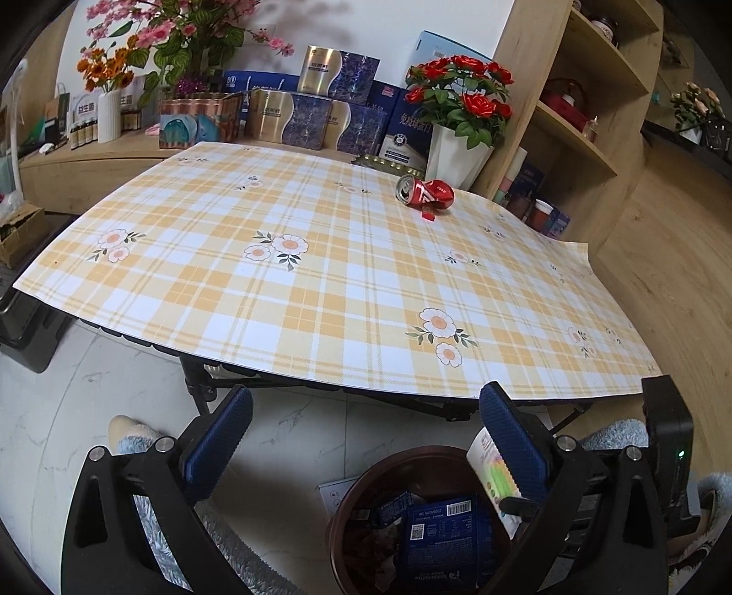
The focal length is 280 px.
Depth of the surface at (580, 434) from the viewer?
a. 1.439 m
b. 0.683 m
b

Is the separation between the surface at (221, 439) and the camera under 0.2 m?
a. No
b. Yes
b

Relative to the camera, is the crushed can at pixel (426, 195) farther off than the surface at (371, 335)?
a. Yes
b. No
a

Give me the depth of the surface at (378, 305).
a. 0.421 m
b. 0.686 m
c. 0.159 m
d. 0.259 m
d

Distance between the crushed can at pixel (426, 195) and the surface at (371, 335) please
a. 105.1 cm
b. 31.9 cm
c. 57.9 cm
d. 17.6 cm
b

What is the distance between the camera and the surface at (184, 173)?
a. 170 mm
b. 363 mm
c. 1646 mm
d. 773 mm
b

